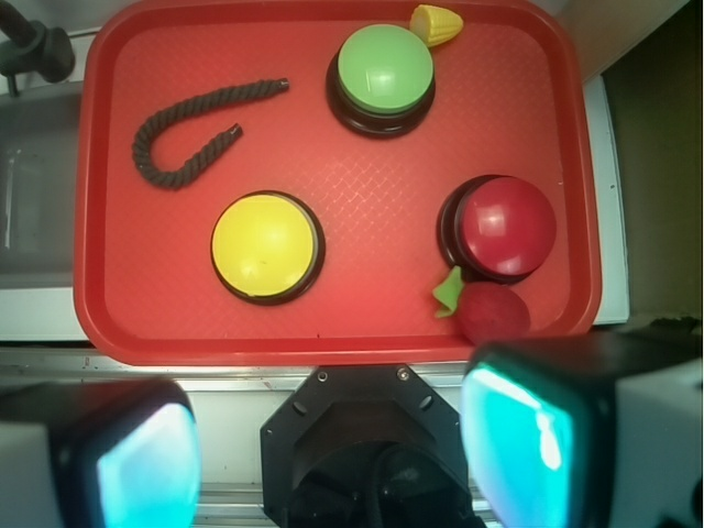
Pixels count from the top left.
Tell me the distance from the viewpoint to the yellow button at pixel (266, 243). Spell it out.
two hundred forty-nine millimetres
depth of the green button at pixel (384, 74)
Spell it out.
two hundred fifty-nine millimetres
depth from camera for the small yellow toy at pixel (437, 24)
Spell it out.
two hundred seventy millimetres
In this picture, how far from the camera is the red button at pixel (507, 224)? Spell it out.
two hundred forty-seven millimetres
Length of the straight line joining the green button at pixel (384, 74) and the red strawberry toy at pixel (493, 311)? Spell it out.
one hundred eighty-six millimetres
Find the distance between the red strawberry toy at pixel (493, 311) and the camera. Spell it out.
two hundred forty-eight millimetres
